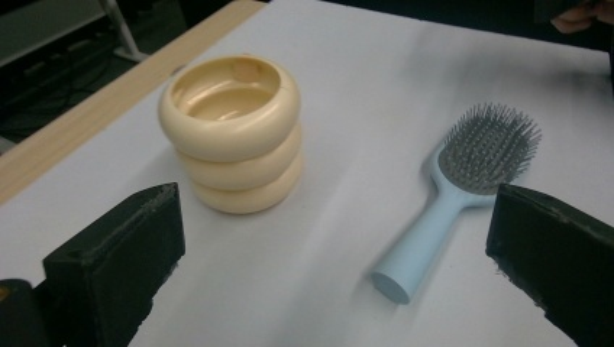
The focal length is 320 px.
gripper opening for the handle at <400, 271>	2.7 cm.
the brush/the handle at <400, 271> closer to camera	The handle.
